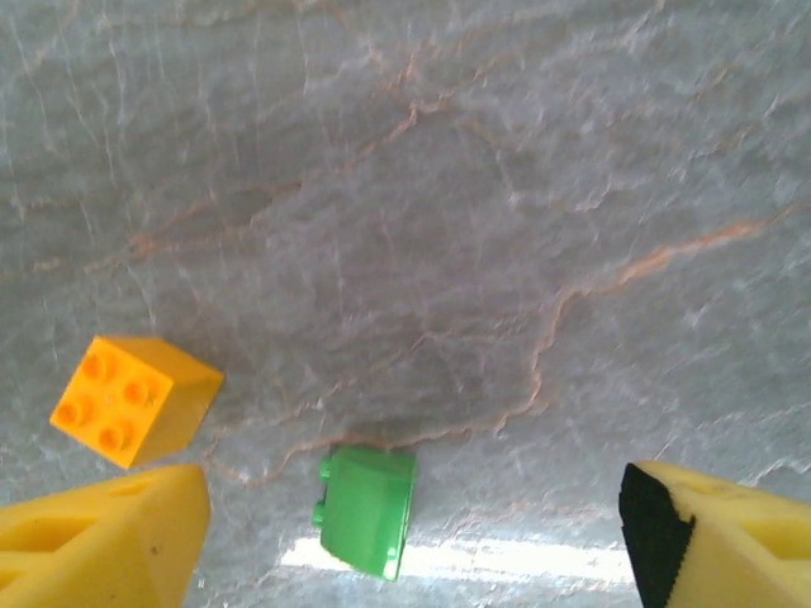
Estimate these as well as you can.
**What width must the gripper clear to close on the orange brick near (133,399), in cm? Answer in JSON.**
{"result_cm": 4.9}

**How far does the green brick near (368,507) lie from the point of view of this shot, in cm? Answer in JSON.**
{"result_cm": 15.7}

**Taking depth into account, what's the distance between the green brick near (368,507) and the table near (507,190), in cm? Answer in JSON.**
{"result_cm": 12.5}

